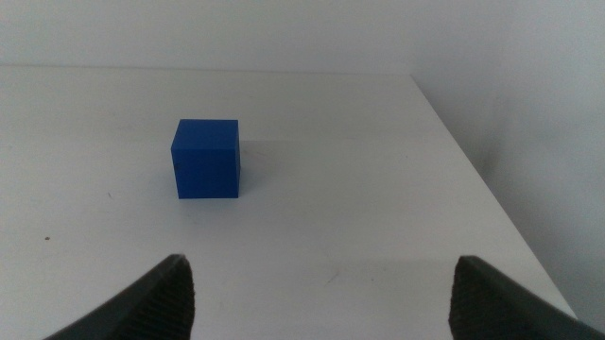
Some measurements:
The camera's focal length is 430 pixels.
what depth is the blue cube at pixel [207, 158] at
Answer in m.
0.356 metres
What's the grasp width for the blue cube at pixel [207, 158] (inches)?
2.2 inches
